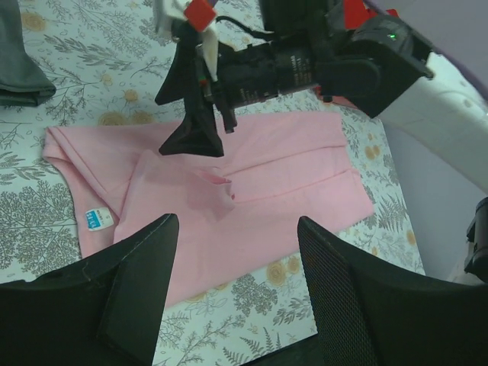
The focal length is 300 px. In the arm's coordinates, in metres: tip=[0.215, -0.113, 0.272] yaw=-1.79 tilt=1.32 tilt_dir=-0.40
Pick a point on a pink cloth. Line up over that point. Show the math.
Pink cloth: at (285, 169)
Spot straight below the gripper: (108, 268)
Gap right in the image ≈ 0.279 m
Gap up in the image ≈ 0.197 m
Image right, in the arm's axes = (cos(yaw), sin(yaw)) = (cos(-1.79), sin(-1.79)) = (-0.217, -0.976)
Image up, in the arm's axes = (-sin(yaw), cos(yaw)) = (0.976, -0.217)
Move = gap right × image right + gap up × image up = 0.279 × (-0.217, -0.976) + 0.197 × (0.976, -0.217) = (0.132, -0.315) m
Goal = tip + move = (0.215, -0.113) + (0.132, -0.315) = (0.347, -0.428) m
Distance to move = √(0.132² + (-0.315)²) = 0.342 m
Lined up before the move (within 0.02 m)? 0.342 ≥ 0.02, so no
